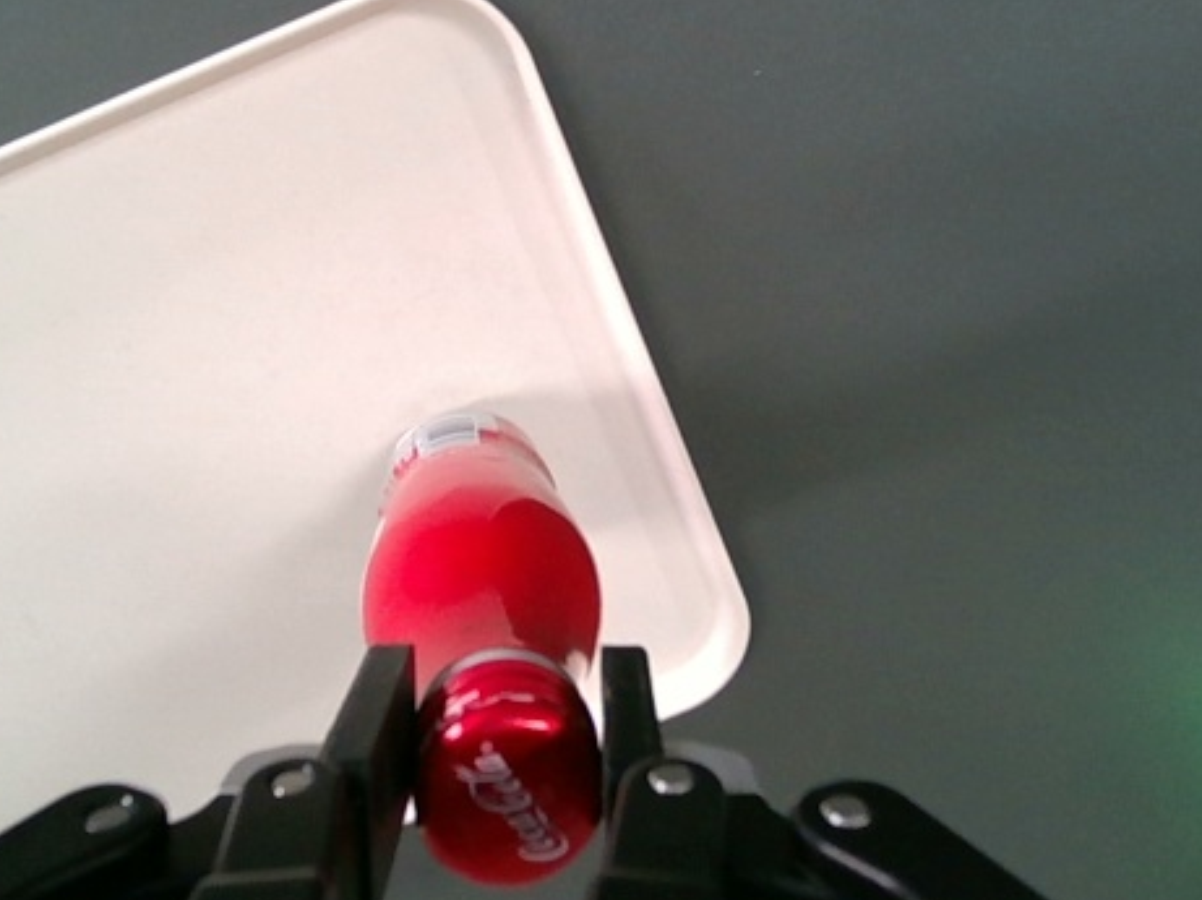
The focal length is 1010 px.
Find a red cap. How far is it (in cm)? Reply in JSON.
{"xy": [512, 765], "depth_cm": 13.3}
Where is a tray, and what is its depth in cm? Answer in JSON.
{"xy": [61, 413], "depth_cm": 31.2}
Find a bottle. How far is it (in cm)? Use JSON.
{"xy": [478, 575], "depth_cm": 18.2}
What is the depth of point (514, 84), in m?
0.300
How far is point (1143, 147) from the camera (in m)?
0.329
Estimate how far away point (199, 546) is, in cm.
33.0
